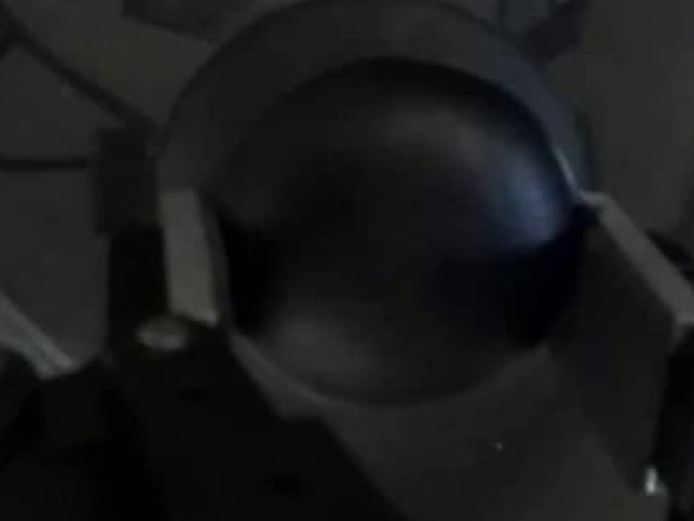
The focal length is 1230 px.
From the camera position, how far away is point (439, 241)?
0.536 feet

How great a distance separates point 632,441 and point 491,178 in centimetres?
3.6

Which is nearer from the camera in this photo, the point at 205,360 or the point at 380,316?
the point at 205,360

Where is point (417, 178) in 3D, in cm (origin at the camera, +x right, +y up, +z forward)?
(0.9, 1.1, 16.3)

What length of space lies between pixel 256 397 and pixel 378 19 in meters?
0.08

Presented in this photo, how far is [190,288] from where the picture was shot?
138 mm

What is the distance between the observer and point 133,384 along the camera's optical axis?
0.12 m

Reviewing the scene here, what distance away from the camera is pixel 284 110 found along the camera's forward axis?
0.538ft

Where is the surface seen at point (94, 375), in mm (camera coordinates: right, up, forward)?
(-26, -12, 127)

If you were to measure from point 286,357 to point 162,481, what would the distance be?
0.06m

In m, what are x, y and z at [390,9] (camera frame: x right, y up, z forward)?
(0.006, 0.036, 0.177)

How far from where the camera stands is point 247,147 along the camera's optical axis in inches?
6.45

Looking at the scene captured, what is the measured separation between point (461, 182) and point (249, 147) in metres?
0.03

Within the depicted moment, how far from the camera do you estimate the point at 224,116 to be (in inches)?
6.66

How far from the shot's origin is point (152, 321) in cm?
12.9

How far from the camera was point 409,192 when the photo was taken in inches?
6.42

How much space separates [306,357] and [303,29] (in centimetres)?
4.7

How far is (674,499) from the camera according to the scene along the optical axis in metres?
0.14

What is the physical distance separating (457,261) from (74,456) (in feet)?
0.21
